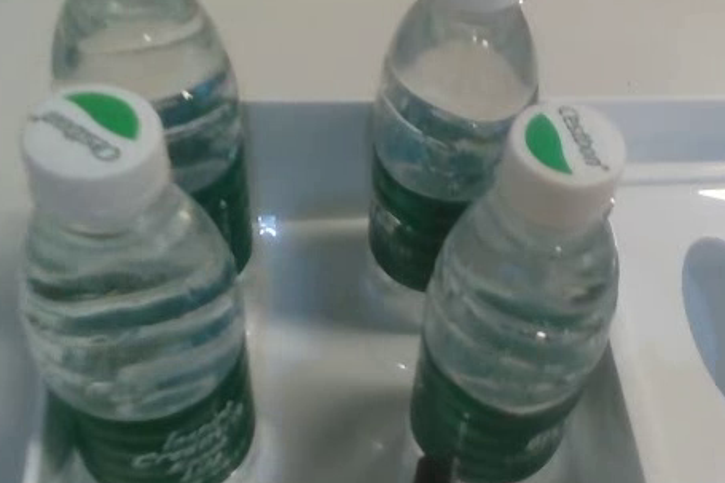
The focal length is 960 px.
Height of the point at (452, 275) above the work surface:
5in
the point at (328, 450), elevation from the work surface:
0in
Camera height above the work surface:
14in
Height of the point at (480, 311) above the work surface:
5in
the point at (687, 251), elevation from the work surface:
3in
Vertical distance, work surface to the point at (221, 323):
5in
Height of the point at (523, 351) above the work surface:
5in
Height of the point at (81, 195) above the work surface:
7in
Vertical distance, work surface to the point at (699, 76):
0in
